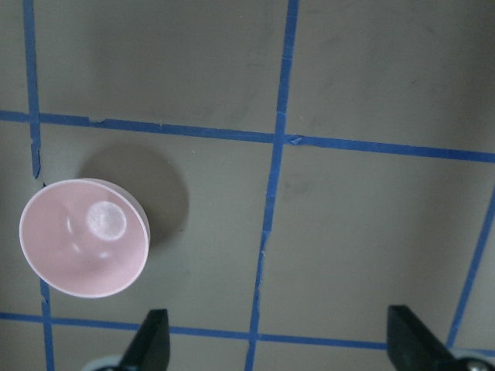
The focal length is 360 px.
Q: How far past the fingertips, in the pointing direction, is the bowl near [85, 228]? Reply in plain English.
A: I'd say 8.8 in.
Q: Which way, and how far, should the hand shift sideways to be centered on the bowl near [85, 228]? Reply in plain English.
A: Probably 7.5 in to the left.
